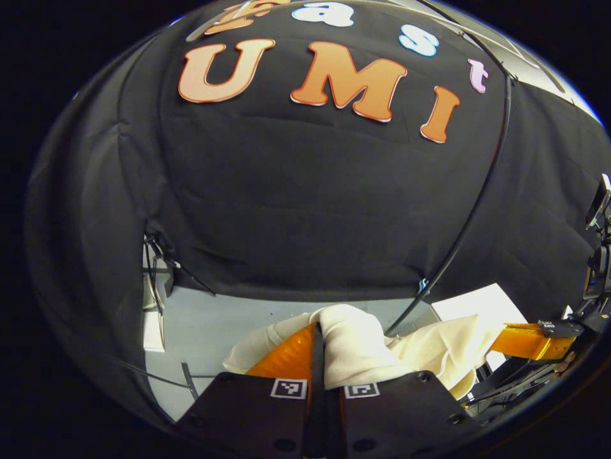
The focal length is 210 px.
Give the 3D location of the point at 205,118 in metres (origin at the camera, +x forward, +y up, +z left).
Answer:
(0.539, 0.425, 0.355)

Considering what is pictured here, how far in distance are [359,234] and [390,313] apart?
0.686 metres

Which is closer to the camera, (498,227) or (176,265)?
(498,227)

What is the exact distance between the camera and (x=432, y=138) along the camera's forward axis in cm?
55.5

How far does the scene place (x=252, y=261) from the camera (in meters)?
0.977

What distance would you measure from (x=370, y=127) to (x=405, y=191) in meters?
0.316

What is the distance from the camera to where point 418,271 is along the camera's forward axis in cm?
98.9

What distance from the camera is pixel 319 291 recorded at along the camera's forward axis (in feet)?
3.804

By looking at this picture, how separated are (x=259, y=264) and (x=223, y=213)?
1.171 feet

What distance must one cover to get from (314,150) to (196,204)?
1.764ft

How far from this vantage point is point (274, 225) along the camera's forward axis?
0.854 m

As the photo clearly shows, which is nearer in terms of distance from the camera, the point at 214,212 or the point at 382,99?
the point at 382,99

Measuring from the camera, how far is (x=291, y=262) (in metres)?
0.996

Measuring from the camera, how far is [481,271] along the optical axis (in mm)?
782

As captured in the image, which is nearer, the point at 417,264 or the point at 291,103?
the point at 291,103

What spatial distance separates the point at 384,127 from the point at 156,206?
970 mm

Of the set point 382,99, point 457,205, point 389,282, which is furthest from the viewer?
point 389,282

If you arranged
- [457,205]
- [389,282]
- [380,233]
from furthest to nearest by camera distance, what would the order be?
[389,282], [380,233], [457,205]

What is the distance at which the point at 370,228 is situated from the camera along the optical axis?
868 mm

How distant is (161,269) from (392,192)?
49.00 inches

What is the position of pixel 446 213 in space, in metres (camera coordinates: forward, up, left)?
(0.717, 0.079, -0.598)

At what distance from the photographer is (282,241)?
0.907 m

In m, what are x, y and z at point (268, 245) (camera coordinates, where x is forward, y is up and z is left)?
(0.918, -0.083, 0.168)
